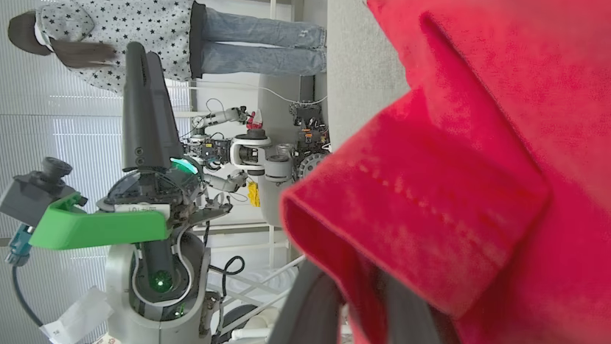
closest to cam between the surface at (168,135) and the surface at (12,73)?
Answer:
surface at (168,135)
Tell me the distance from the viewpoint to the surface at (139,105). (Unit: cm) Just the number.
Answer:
25.3
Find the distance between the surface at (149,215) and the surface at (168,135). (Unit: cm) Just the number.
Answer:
5.6
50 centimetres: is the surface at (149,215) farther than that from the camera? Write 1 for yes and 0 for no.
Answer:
0
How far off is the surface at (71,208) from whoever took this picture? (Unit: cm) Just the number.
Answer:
25.6
